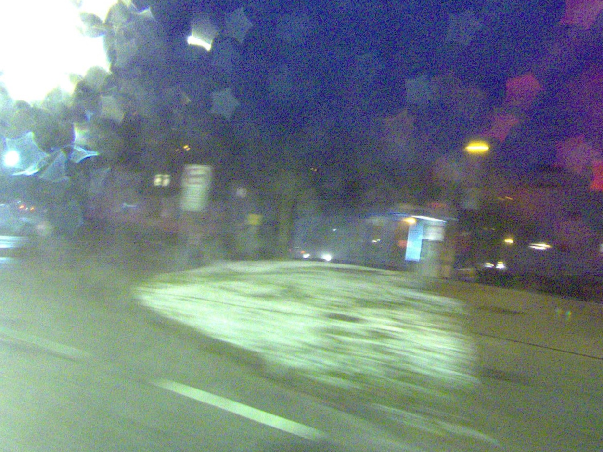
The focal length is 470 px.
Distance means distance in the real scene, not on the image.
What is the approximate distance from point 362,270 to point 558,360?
13.3m

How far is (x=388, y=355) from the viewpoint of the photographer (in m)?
6.94

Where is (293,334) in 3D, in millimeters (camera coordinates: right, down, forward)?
(-142, 1692, 7597)

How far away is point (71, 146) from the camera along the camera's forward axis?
77.9m

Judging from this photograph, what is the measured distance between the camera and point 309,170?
24834 millimetres

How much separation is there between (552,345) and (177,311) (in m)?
7.08

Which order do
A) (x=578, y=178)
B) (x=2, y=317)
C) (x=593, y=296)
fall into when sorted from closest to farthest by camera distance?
(x=2, y=317) < (x=593, y=296) < (x=578, y=178)

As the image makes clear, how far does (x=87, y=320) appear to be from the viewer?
8.11 metres

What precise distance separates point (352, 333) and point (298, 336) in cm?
103

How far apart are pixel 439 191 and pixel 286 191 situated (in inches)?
2217

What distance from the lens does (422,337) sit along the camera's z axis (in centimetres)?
836

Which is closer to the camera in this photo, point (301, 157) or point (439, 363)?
point (439, 363)

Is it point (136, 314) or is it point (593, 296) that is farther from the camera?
point (593, 296)

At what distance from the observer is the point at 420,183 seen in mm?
80090

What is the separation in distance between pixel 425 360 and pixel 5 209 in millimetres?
65857

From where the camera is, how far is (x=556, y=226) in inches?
1790

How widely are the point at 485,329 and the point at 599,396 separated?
3.87 m

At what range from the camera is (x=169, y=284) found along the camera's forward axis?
577 inches

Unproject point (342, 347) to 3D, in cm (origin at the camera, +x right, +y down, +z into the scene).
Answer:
(61, 178, 719)

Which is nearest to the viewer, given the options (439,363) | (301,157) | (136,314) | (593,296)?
(439,363)

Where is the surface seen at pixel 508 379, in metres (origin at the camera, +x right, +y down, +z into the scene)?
(2.77, 1.99, 6.52)

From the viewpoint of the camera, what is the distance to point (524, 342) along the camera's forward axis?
9.04 meters

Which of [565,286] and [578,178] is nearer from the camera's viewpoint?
[565,286]
